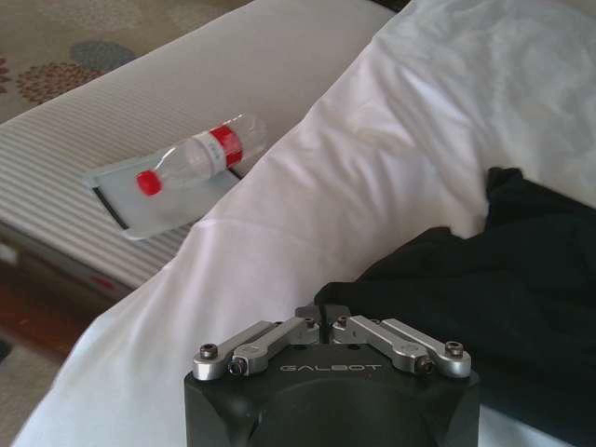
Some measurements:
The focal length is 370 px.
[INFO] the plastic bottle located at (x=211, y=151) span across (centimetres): 5.9
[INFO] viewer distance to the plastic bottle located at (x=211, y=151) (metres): 0.504
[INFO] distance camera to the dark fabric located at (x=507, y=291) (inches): 10.0
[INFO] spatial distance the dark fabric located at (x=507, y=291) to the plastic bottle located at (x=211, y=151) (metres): 0.394
